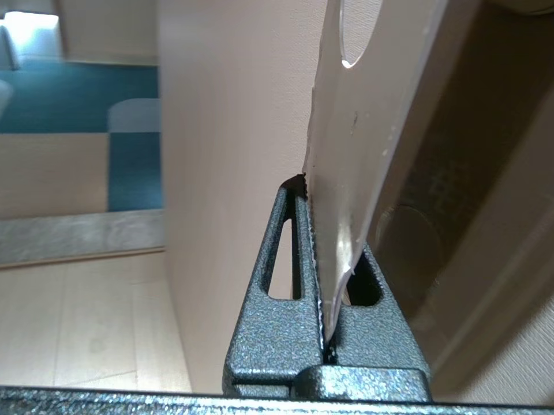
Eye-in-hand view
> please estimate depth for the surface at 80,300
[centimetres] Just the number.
112.1
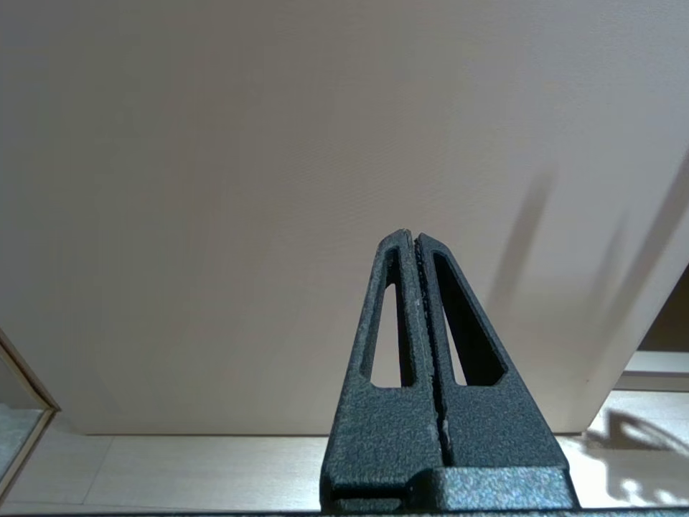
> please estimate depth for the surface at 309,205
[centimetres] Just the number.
53.6
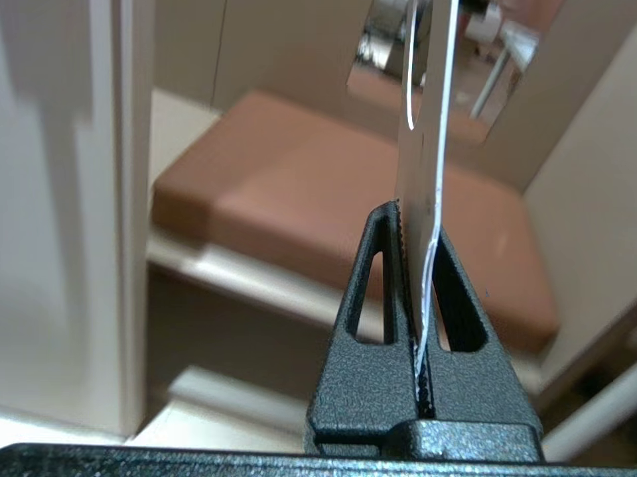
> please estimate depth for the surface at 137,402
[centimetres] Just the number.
82.8
